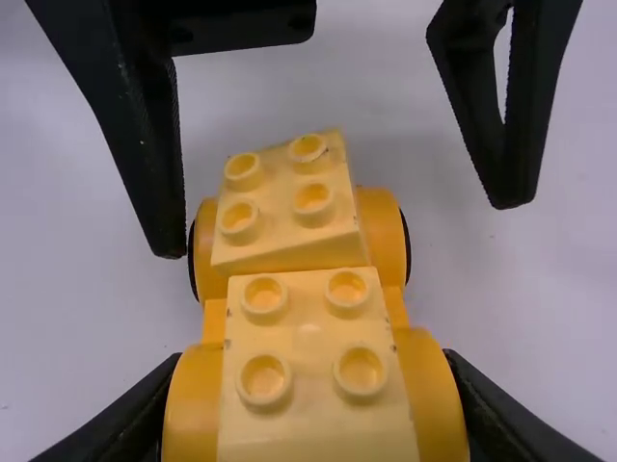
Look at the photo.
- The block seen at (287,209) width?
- 33 mm
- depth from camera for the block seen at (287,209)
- 89 mm
